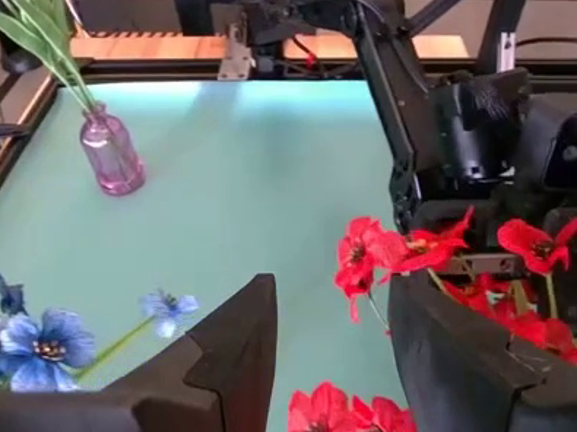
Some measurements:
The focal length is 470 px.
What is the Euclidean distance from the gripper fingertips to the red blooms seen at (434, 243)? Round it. About 5 in straight-line.
